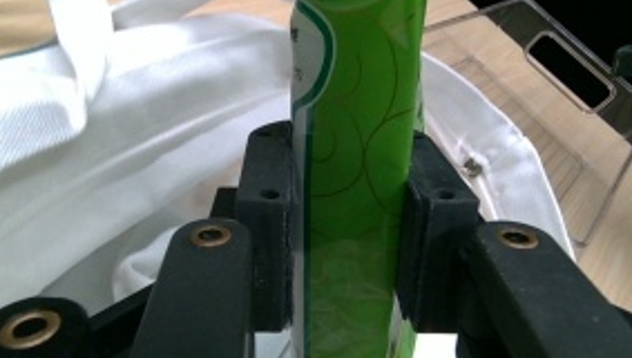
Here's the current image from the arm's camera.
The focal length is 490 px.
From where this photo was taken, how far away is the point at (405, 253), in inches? 3.6in, roughly.
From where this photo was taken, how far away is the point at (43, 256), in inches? 6.3in, roughly.
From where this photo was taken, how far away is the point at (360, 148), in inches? 3.4in, roughly.
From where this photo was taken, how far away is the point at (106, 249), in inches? 7.5in, roughly.
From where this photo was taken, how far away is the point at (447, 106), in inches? 9.7in, roughly.
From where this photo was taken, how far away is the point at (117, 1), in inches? 12.6in, roughly.
